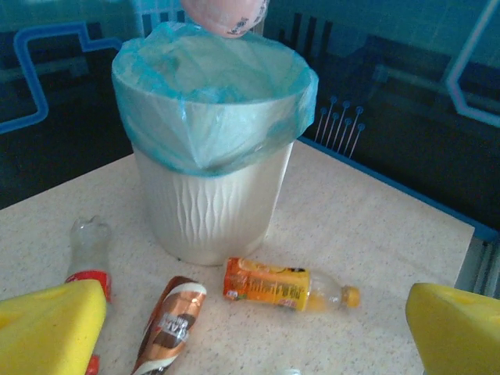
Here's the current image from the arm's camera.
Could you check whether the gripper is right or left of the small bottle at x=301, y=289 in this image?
Left.
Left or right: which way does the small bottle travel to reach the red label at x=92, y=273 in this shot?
Left.
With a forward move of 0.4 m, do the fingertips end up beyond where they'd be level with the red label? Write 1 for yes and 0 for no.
1
